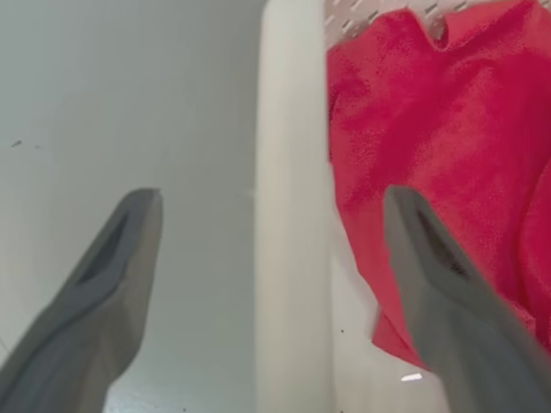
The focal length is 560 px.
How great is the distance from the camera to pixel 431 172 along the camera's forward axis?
0.711ft

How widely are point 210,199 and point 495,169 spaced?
119mm

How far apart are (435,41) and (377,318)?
0.12 metres

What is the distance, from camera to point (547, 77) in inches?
8.35

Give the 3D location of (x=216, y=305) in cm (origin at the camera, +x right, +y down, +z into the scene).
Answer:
(-2.6, 4.3, 24.7)

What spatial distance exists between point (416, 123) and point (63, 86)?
0.15m

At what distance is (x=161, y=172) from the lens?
0.800 ft

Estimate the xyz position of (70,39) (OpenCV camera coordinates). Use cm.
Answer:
(-9.0, -7.3, 23.9)

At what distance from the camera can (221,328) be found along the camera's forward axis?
24.8 cm

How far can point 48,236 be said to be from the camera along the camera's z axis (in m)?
0.24

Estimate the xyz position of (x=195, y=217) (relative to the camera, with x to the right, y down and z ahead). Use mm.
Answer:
(-35, 4, 245)

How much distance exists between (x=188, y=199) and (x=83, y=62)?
0.247ft

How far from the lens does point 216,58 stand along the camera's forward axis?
24.6 centimetres

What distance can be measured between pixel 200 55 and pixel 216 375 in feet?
0.46

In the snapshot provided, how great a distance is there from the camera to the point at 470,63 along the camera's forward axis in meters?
0.21

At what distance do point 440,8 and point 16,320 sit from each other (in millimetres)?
213

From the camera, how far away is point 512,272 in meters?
0.22

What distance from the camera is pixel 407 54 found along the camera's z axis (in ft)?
0.70
